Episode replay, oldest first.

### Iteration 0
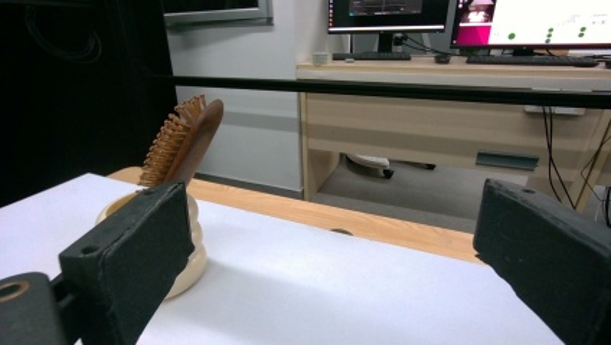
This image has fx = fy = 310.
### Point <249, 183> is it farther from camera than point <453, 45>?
yes

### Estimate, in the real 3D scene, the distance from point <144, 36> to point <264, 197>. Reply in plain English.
That's roughly 122cm.


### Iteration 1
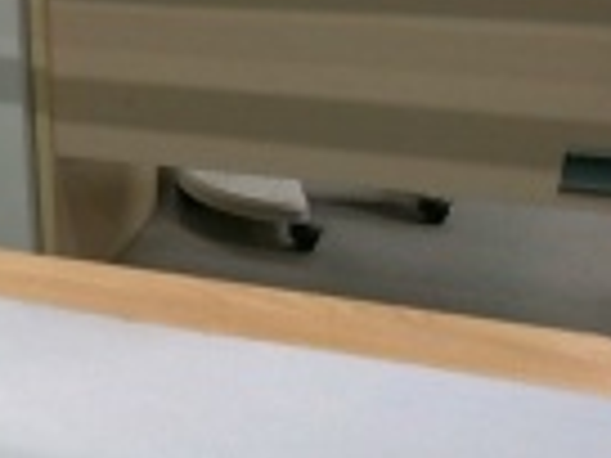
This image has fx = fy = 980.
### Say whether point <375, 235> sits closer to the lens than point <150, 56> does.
no

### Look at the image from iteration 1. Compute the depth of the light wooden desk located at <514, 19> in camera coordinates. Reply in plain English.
It's roughly 139cm from the lens.

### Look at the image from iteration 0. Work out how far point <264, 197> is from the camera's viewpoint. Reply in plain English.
Looks like 59cm.

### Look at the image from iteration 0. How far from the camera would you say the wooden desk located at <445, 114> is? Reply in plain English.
Approximately 128cm.

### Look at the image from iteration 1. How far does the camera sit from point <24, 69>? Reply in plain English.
Its depth is about 151cm.

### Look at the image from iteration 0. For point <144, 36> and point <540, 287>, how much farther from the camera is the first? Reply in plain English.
It's 132cm deeper.

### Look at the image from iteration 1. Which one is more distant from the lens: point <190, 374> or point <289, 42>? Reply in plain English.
That's point <289, 42>.

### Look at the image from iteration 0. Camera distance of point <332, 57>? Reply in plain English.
154cm or so.

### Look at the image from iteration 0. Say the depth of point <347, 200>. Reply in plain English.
177cm or so.

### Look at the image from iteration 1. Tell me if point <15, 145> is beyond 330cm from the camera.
no

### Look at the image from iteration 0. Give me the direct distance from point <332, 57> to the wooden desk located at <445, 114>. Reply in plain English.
Roughly 61cm.

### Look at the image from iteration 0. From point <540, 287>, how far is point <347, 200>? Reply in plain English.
Looks like 171cm.

